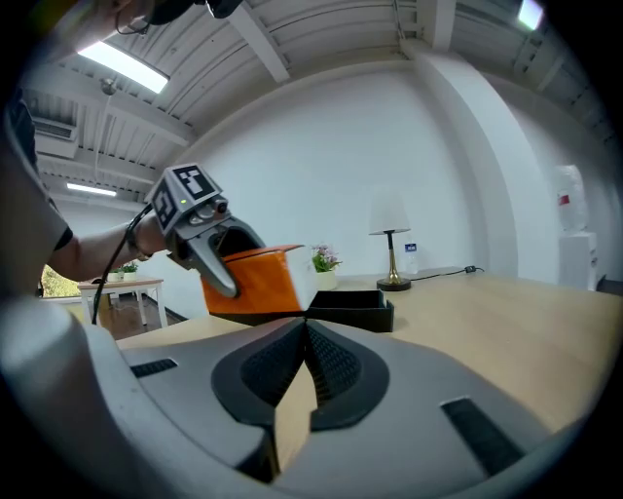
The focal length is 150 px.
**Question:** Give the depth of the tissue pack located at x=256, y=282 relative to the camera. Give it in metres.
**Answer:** The tissue pack located at x=256, y=282 sits about 0.159 m away.

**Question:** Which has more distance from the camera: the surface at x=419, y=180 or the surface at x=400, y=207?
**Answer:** Farther: the surface at x=419, y=180

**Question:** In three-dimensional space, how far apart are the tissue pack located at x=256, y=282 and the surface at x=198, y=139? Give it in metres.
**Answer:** It's about 2.529 m.

